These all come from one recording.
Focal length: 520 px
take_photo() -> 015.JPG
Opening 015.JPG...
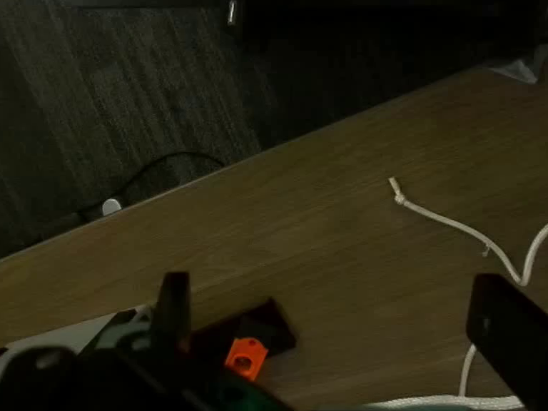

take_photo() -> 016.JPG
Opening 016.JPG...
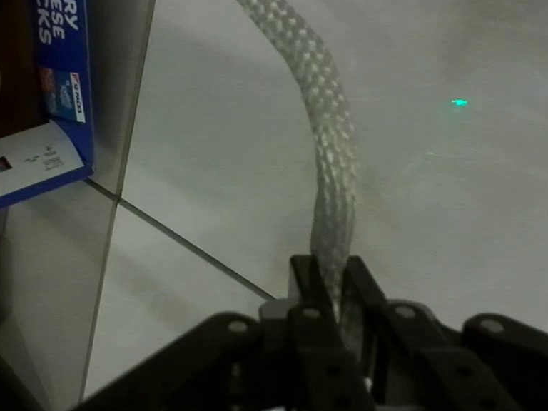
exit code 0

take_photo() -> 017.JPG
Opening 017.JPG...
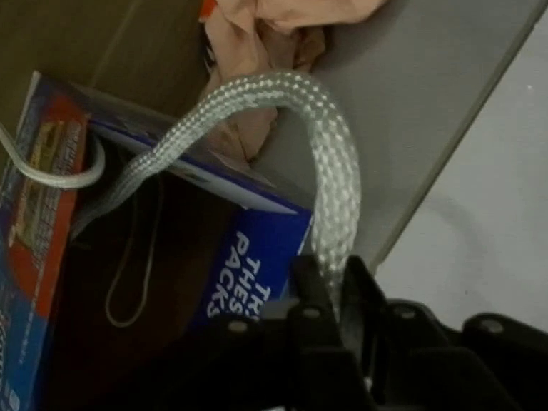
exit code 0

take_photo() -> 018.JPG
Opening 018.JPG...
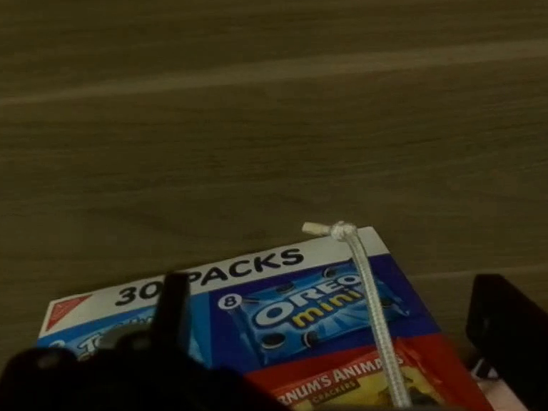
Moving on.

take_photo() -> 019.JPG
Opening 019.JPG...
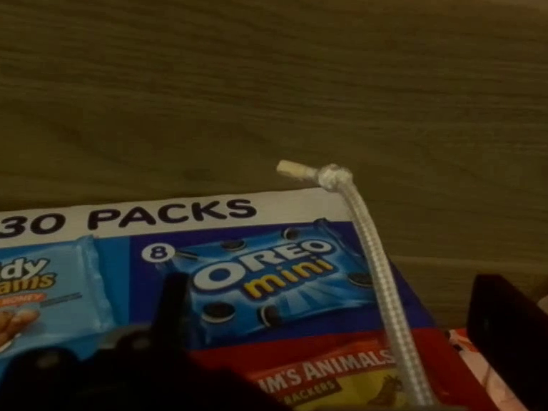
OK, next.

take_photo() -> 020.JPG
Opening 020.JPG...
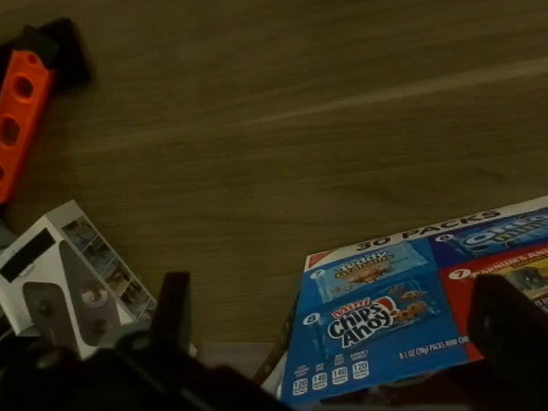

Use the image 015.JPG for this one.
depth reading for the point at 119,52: 1.4 m.
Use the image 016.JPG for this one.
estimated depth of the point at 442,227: 0.3 m.
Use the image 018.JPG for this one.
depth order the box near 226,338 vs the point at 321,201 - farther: The point at 321,201.
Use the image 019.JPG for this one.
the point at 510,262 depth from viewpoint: 0.4 m.
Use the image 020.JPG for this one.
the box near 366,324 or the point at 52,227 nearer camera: The box near 366,324.
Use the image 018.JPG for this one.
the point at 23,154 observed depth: 0.3 m.
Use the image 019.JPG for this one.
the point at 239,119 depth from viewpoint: 0.3 m.
